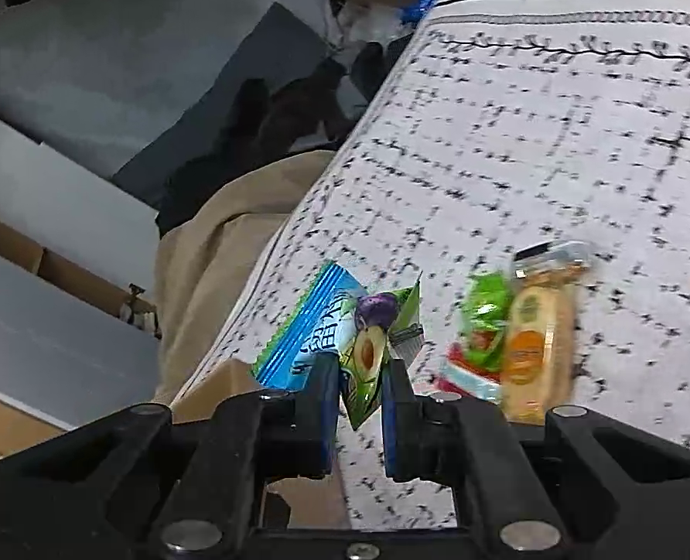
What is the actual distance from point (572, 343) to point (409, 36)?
1.506 metres

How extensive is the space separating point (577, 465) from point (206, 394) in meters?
0.394

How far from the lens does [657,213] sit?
301mm

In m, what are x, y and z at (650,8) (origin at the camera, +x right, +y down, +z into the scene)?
(0.225, -0.195, 0.346)

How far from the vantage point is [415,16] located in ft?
4.009

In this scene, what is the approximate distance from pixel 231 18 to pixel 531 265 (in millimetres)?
1889

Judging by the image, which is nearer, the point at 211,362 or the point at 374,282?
the point at 374,282

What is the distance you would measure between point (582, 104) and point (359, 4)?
1.705 meters

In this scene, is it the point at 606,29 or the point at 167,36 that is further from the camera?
the point at 167,36

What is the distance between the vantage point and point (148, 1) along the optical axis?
1.750 m

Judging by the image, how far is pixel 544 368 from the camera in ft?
0.983

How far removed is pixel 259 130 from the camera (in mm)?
1632

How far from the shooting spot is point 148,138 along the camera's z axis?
1.947 m

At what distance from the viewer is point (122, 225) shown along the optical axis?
1942 millimetres

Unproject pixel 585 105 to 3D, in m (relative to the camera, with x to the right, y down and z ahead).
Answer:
(0.176, -0.125, 0.381)

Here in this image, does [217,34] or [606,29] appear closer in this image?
[606,29]

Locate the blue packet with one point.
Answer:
[346,339]

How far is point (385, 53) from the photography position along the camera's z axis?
5.395ft
